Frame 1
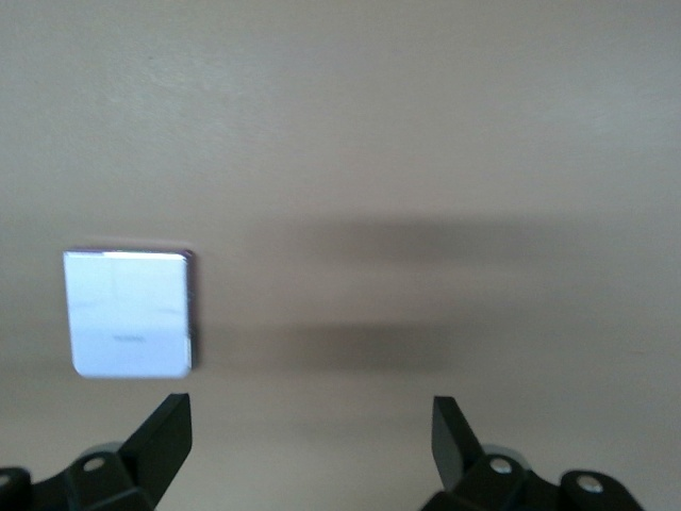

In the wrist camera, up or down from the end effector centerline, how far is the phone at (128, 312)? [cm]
The gripper's vertical error to the phone at (128, 312), expressed in its own frame, is 1.2 centimetres up.
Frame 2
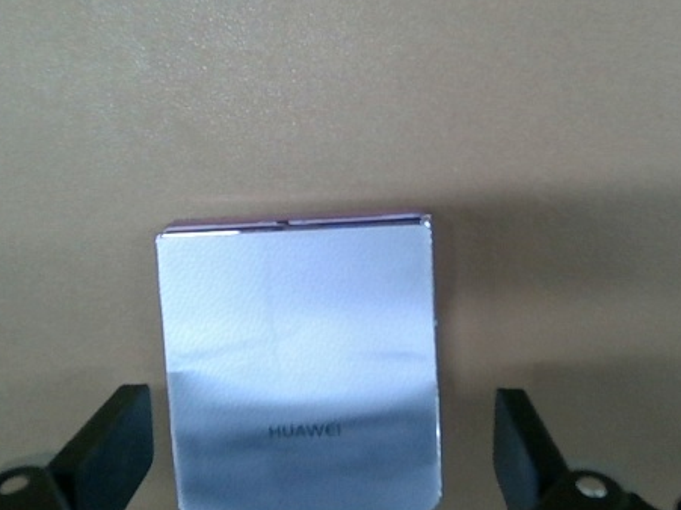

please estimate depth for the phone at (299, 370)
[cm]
The phone at (299, 370) sits 15.9 centimetres from the camera.
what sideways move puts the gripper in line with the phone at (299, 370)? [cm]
The horizontal offset in the image from the tool tip to the phone at (299, 370) is 0.8 centimetres left.
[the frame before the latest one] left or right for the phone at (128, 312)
With respect to the fingers, the phone at (128, 312) is located on the left.
